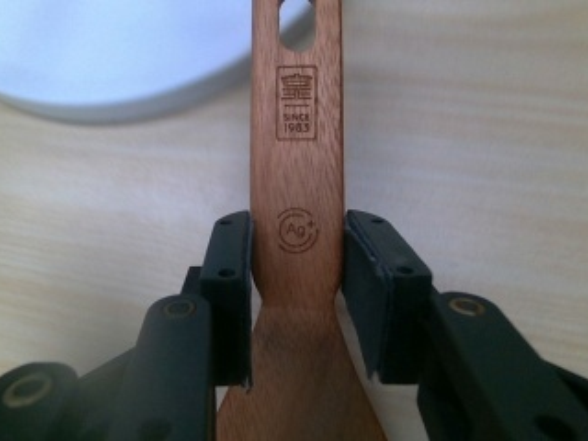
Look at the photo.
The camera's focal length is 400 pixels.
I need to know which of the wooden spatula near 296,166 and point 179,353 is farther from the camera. The wooden spatula near 296,166 is more distant.
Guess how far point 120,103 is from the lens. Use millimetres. I'd say 133 millimetres.
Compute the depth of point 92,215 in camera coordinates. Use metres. It's 0.133 metres away.
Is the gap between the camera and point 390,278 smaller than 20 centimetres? yes
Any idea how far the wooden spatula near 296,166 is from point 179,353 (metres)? Just about 0.045 metres.
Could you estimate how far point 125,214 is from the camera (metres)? 0.133 metres.
